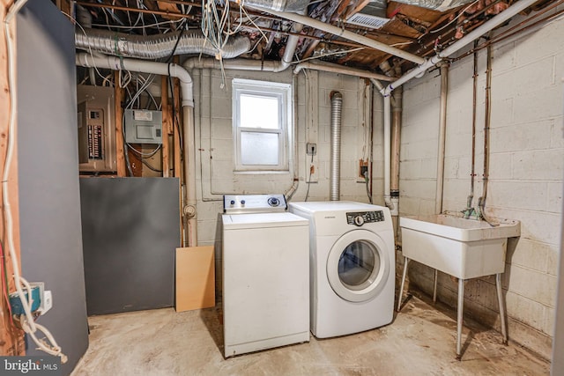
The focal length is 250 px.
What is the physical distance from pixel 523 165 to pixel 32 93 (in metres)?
2.89

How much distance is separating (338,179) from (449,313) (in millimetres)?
1536

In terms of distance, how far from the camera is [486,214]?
191 cm

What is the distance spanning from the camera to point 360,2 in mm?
1589

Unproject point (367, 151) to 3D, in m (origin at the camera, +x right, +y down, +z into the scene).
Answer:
(0.97, -0.41, 2.81)

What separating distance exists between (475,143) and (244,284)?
82.6 inches

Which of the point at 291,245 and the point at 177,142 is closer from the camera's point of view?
the point at 291,245

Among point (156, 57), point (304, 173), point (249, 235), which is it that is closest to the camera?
point (249, 235)

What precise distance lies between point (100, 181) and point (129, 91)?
0.87 metres

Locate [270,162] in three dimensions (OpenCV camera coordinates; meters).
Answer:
(-0.13, -0.28, 2.66)

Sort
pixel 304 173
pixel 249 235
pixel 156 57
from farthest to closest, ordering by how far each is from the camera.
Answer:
1. pixel 304 173
2. pixel 156 57
3. pixel 249 235

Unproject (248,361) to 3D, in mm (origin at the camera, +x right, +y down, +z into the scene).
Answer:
(-217, 1109, 1569)

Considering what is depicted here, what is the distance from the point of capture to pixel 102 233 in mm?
2035

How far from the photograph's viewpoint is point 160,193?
2168 millimetres

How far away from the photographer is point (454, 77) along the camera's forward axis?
216 cm

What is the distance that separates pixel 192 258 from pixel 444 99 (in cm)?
271

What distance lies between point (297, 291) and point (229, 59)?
2.12 m

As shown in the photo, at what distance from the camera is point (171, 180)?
7.20ft

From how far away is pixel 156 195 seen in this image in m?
2.16

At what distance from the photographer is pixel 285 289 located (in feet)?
5.50

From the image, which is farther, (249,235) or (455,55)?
(455,55)

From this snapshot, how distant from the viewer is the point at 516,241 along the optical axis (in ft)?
5.66

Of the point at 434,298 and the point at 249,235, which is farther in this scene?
the point at 434,298
